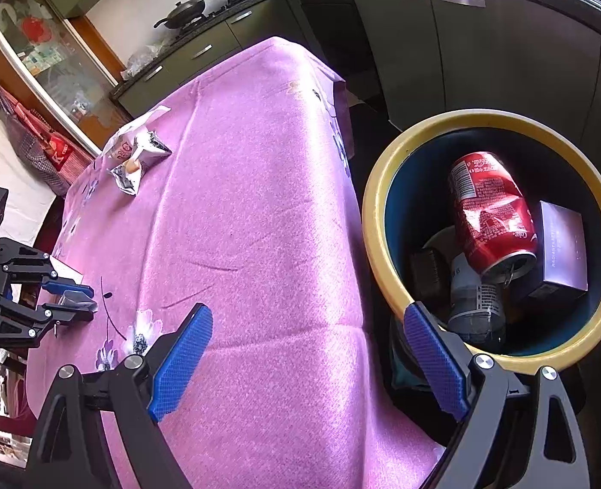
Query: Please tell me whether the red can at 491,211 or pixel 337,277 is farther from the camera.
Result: The red can at 491,211 is further.
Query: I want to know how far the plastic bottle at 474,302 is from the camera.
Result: Close to 18.9 centimetres.
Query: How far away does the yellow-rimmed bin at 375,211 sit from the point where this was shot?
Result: The camera is 17.7 centimetres from the yellow-rimmed bin at 375,211.
